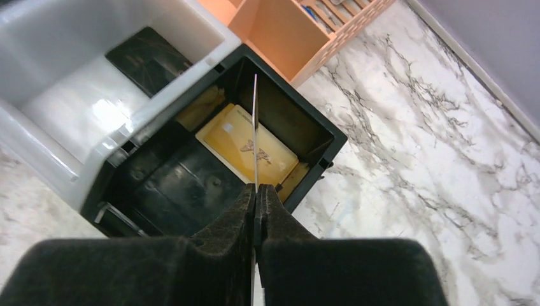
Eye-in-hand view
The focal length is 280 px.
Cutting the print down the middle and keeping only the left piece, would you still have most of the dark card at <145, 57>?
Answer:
Yes.
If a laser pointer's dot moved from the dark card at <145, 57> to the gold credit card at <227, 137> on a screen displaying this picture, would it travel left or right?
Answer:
Right.
